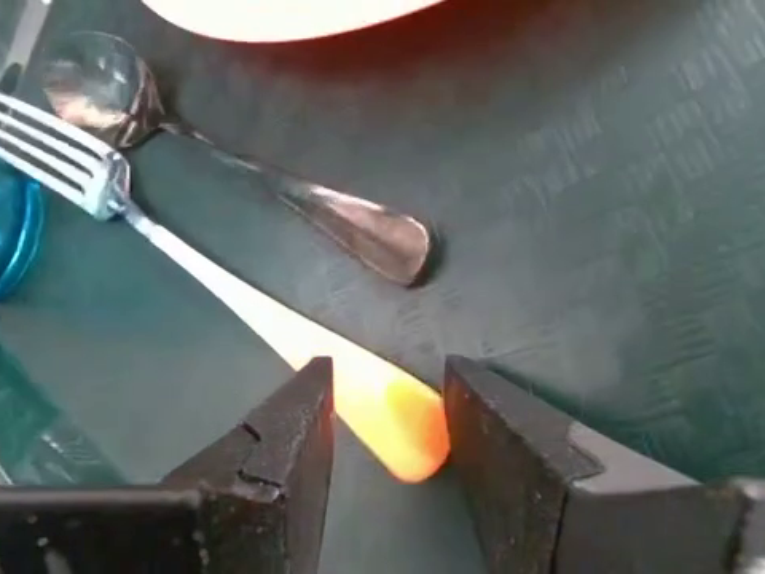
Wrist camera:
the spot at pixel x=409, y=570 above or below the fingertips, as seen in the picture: below
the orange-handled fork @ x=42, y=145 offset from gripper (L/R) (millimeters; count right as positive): -125
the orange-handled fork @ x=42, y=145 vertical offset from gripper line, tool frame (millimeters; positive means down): -38
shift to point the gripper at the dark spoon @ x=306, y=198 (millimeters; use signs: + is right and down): (-22, -27)
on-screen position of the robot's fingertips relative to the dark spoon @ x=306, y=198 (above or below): below
